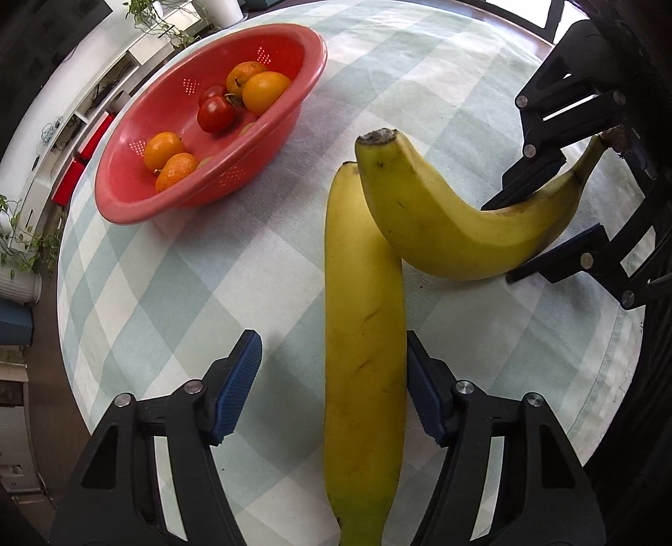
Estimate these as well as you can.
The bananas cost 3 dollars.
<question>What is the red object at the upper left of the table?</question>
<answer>A colander</answer>
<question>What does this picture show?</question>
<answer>Two black robot grippers are at a round table with a checked cloth, one holding a banana, with another banana nearby and a red colander of fruit.</answer>
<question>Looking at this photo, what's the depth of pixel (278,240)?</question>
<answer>~13.5 centimeters</answer>
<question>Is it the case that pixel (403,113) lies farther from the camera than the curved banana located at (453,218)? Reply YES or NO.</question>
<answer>YES</answer>
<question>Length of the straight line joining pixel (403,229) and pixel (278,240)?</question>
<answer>~7.8 centimeters</answer>
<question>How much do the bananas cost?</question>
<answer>3 dollars</answer>
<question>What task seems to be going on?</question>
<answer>Picking up bananas</answer>
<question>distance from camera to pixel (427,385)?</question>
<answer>~7.5 centimeters</answer>
